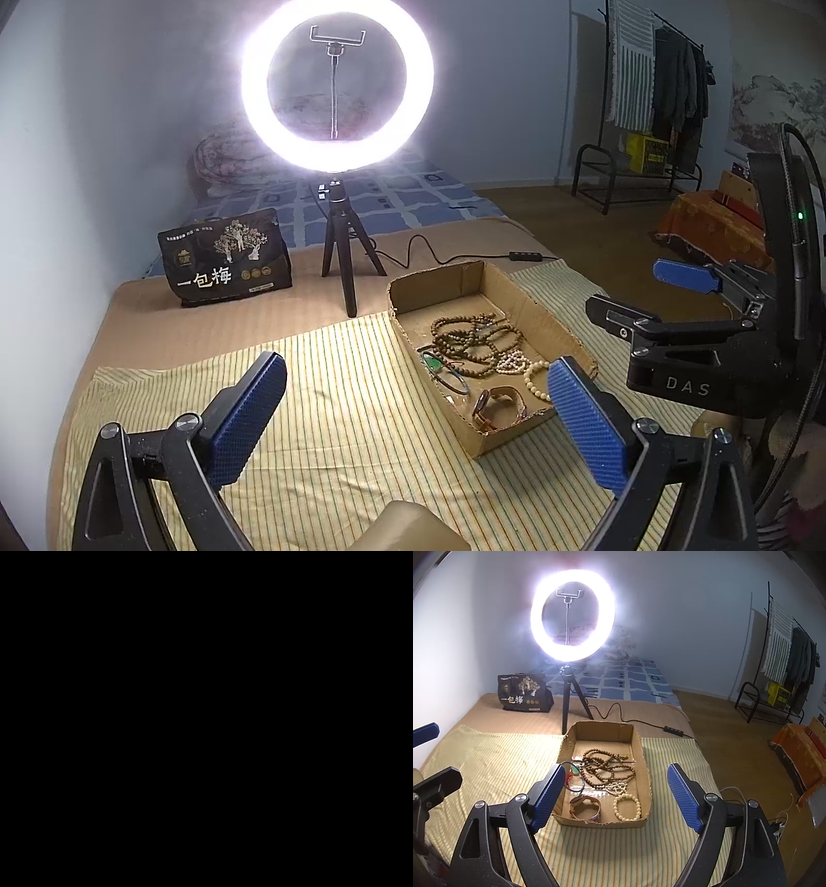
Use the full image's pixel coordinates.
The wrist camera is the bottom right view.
Identify the one closer to the camera: the black snack bag located at (524, 693) or the brown watch located at (585, 806). Tell me briefly.
The brown watch, it seems.
At what distance from the camera does the striped yellow cloth located at (495, 757) appear, in centimetres? Tell me briefly.
Somewhere near 34.8 cm.
Which is at a greater distance from the camera, the shallow cardboard box located at (636, 742) or the tripod located at (565, 699)? Tell me briefly.
That would be the tripod.
